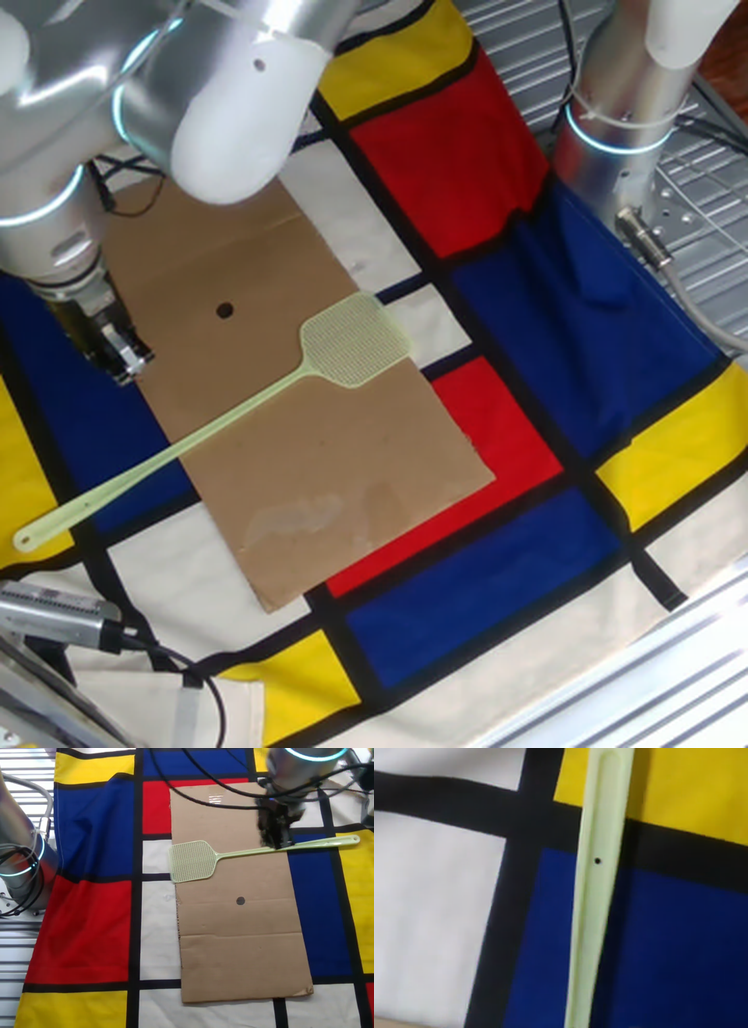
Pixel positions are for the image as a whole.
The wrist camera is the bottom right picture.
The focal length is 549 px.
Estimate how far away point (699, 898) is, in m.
0.302
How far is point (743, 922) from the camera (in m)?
0.302
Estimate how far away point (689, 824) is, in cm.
30.2
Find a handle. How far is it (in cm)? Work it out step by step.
Position in the image: (597, 855)
Endpoints: (575, 880), (614, 885)
Size in the image = √((614 − 575)² + (885 − 880)²) = 39 px
Real size ≈ 2.1 cm
Distance = focal length × real size / size in the image = 549 × 2.1 / 39 = 29.6 cm
